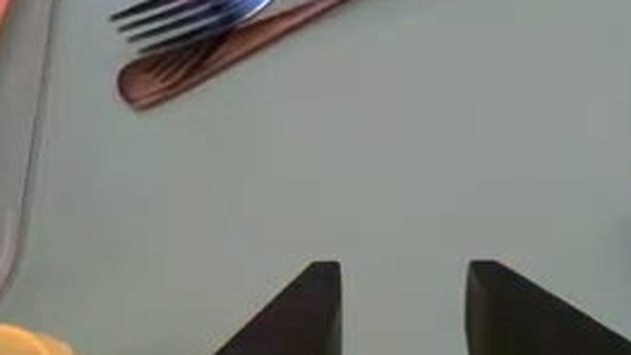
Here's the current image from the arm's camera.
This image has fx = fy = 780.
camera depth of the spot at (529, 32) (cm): 26.1
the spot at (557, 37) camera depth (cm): 25.9
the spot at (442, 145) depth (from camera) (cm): 25.5
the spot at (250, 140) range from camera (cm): 26.5
